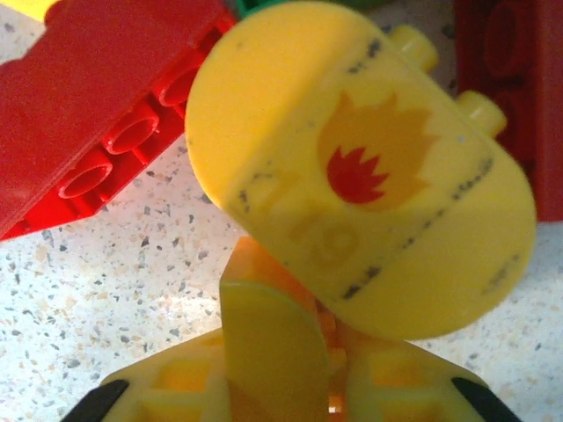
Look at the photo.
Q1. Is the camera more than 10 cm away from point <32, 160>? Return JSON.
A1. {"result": false}

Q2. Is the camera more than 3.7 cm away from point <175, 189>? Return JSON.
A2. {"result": true}

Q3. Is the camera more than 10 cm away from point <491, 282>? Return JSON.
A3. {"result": false}

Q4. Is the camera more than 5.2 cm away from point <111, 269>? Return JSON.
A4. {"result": true}

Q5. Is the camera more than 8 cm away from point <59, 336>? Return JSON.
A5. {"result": true}

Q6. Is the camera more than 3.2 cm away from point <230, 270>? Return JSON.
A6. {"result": true}

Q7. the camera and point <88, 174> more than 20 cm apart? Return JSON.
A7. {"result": false}

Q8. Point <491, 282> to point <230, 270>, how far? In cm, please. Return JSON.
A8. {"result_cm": 4.4}

